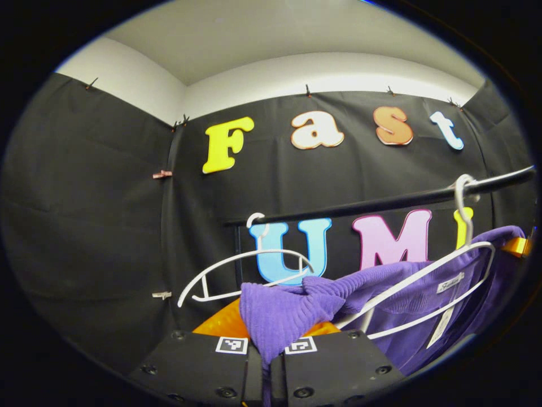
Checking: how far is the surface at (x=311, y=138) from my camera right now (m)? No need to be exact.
0.73 m
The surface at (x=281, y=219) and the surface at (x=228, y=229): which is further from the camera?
The surface at (x=228, y=229)
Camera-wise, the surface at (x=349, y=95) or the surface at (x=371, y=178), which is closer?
The surface at (x=371, y=178)
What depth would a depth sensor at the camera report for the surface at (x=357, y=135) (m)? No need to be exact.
0.66 m
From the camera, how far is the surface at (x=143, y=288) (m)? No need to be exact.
0.69 m
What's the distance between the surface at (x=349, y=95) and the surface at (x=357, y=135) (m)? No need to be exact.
0.31 m
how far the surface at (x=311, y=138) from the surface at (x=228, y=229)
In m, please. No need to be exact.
0.58 m
